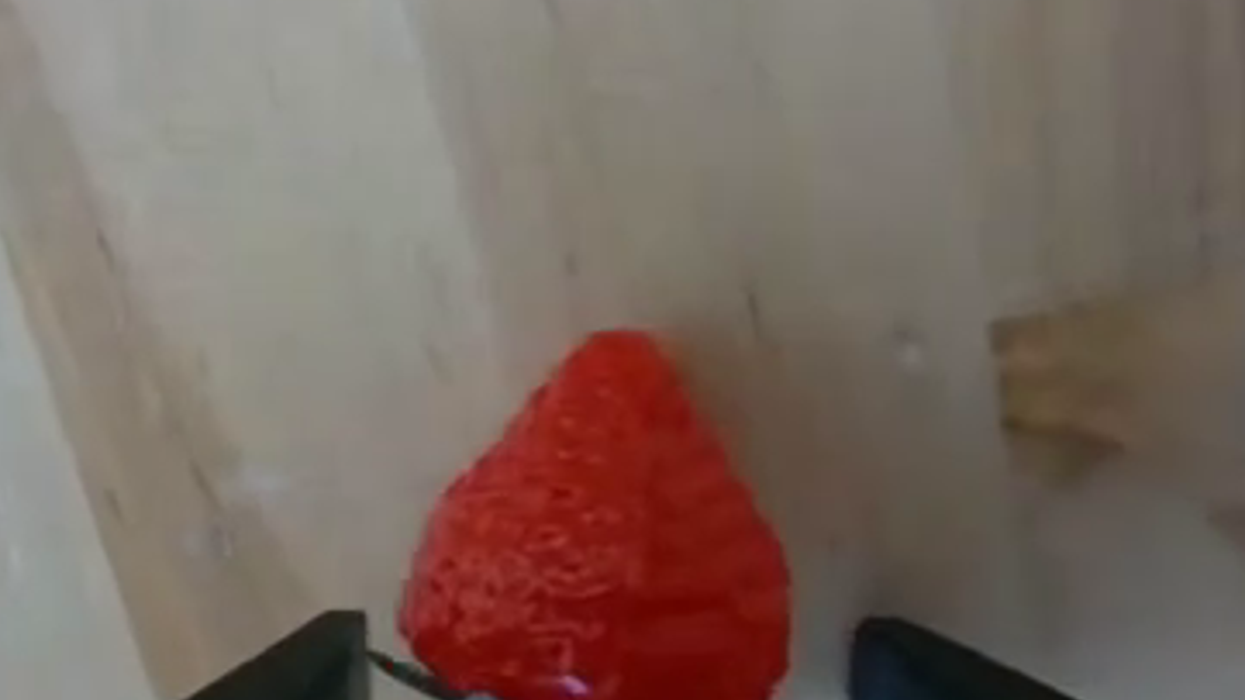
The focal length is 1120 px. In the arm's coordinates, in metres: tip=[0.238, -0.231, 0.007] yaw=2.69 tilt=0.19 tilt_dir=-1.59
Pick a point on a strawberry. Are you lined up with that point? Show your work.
Strawberry: at (591, 615)
Going straight down, the gripper lands at: (617, 657)
Error right in the image ≈ -0.003 m
Error up in the image ≈ 0.010 m
Image right, in the arm's axes = (cos(yaw), sin(yaw)) = (cos(2.69), sin(2.69)) = (-0.900, 0.436)
Image up, in the arm's axes = (-sin(yaw), cos(yaw)) = (-0.436, -0.900)
Move = error right × image right + error up × image up = -0.003 × (-0.900, 0.436) + 0.010 × (-0.436, -0.900) = (-0.002, -0.010) m
New position = tip + move = (0.238, -0.231) + (-0.002, -0.010) = (0.236, -0.241) m
Length of the move = √((-0.002)² + (-0.010)²) = 0.010 m
Lined up (within 0.02 m)? 0.010 < 0.02, so yes
